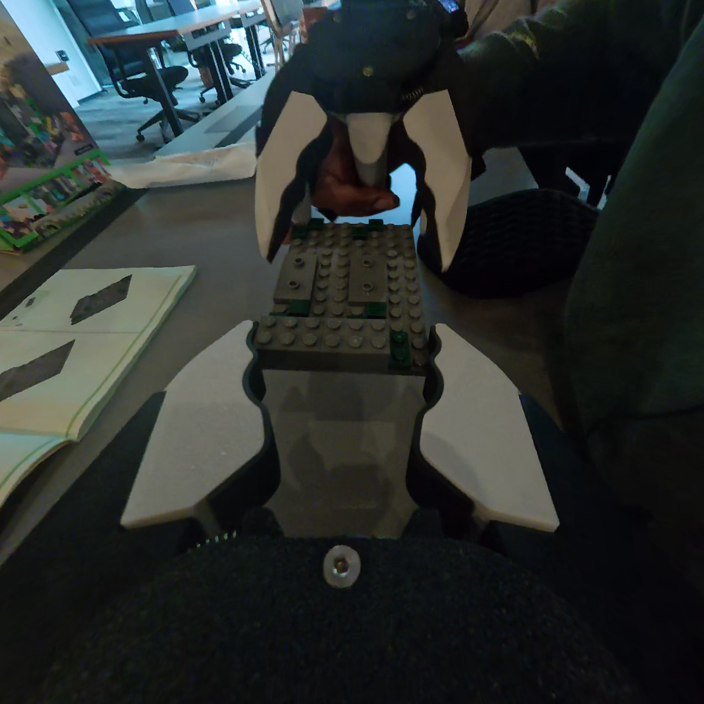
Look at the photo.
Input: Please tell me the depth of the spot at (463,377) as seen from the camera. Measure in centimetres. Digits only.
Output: 9.6
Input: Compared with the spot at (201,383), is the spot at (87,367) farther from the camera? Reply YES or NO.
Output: YES
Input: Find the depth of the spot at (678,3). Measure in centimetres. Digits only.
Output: 20.9
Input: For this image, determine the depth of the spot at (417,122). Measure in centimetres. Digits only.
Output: 16.2
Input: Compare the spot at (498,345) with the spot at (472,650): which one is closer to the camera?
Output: spot at (472,650)
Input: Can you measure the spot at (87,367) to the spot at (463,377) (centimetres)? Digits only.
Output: 30.4
